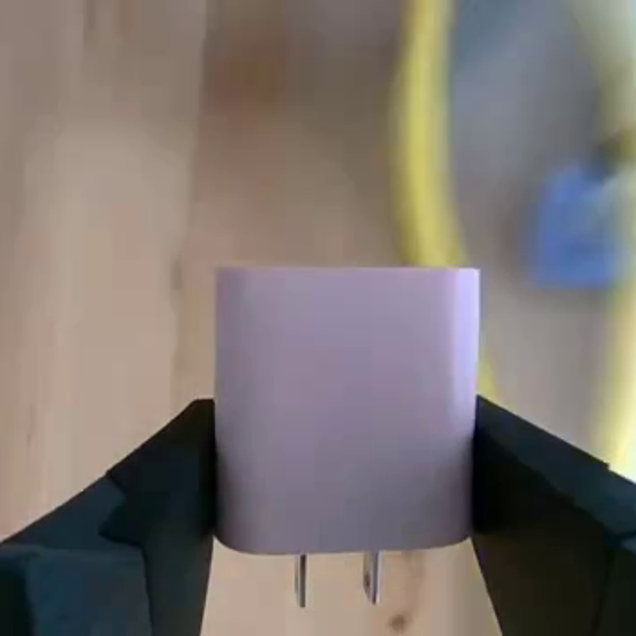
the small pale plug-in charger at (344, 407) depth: 0.08 meters
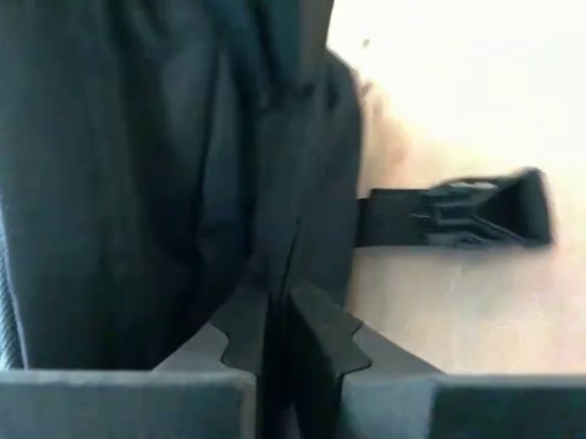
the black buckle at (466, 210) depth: 0.13 meters
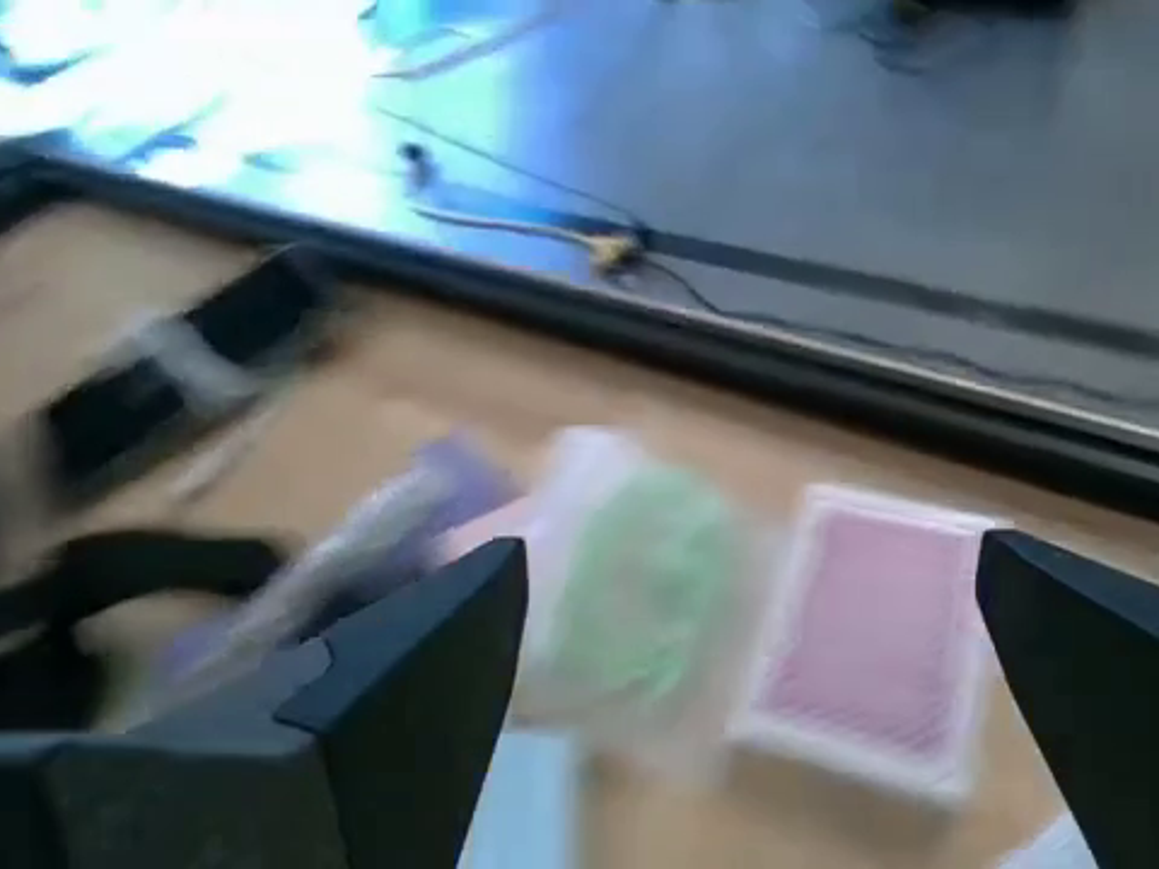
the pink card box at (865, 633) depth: 0.24 meters
